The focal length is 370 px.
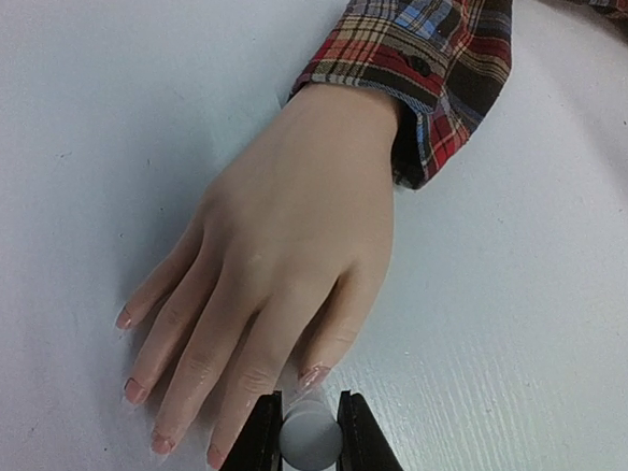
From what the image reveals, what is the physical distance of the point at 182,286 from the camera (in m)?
0.143

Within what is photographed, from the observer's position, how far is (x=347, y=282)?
0.150 meters

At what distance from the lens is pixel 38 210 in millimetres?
166

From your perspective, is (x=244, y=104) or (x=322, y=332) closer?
(x=322, y=332)

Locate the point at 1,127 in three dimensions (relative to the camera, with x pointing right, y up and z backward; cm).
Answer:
(-21.4, 7.1, -17.9)

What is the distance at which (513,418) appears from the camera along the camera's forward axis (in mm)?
156

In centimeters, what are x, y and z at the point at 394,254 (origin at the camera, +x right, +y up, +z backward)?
(3.9, -0.9, -17.7)

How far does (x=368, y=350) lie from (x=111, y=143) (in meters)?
0.176

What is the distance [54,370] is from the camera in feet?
0.469

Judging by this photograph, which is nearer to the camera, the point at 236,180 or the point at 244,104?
the point at 236,180

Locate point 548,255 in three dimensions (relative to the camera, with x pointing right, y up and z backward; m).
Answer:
(0.139, -0.013, -0.186)

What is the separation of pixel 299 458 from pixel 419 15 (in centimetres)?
20.1

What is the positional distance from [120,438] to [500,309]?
0.656 feet

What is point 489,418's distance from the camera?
15.6 cm

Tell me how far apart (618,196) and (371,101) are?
0.689 ft

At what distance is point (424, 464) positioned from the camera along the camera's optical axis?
0.147 m

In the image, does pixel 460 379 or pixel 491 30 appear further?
pixel 491 30

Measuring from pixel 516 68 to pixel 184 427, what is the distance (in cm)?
30.9

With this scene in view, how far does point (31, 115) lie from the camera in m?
0.183

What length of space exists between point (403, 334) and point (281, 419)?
98mm

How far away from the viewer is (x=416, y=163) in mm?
173
